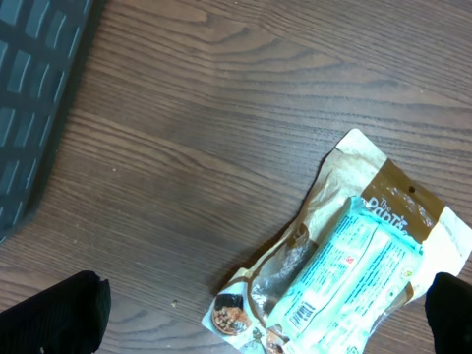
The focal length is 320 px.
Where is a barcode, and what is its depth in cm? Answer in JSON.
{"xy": [302, 315], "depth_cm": 25.5}
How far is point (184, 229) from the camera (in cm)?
30.2
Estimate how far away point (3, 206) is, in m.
0.228
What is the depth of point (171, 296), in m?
0.305
